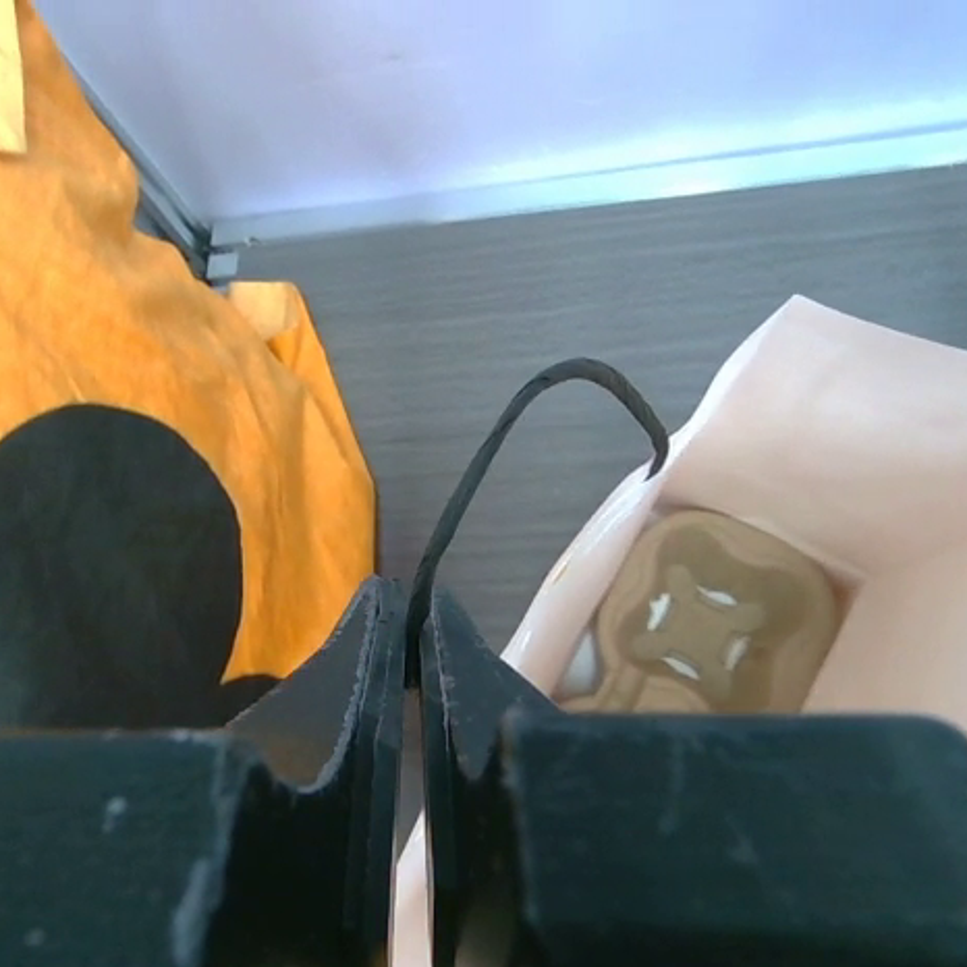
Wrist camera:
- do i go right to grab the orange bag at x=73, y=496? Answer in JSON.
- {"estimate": false}
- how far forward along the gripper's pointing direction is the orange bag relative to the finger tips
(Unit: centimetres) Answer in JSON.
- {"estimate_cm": 10.8}
